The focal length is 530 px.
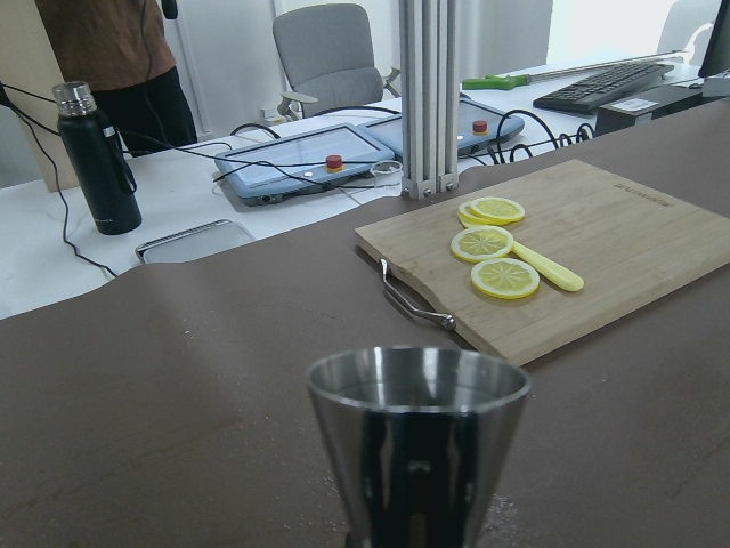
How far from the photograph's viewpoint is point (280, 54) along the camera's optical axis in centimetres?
201.5

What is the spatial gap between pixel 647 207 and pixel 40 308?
62.4 cm

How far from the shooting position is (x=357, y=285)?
1.664ft

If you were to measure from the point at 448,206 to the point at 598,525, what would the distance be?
14.60 inches

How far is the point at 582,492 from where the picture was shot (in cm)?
31.4

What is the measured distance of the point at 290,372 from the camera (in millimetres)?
414

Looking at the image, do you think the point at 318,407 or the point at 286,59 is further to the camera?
the point at 286,59

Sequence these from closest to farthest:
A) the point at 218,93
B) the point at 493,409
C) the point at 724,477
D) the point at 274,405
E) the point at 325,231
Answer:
the point at 493,409 < the point at 724,477 < the point at 274,405 < the point at 325,231 < the point at 218,93

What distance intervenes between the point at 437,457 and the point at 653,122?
2.805 feet

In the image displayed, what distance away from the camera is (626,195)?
0.592 metres

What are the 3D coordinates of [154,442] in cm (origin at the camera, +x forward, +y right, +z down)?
(36.6, -14.6, 11.4)

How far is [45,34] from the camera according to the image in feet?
2.944

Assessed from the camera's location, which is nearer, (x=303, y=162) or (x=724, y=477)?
(x=724, y=477)

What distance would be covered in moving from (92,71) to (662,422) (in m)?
1.322

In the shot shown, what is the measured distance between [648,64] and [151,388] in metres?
1.486

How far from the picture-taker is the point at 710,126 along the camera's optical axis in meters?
0.798

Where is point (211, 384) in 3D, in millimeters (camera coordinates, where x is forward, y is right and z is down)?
(409, -119, 83)

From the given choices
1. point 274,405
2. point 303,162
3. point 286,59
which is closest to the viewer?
point 274,405

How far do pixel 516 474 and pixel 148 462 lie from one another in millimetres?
238

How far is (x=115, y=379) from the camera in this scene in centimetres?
42.0

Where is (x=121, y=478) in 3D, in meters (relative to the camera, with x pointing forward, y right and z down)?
(0.343, -0.158, 0.131)

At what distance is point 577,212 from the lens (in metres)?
0.563

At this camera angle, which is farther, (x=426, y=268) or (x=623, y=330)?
(x=426, y=268)
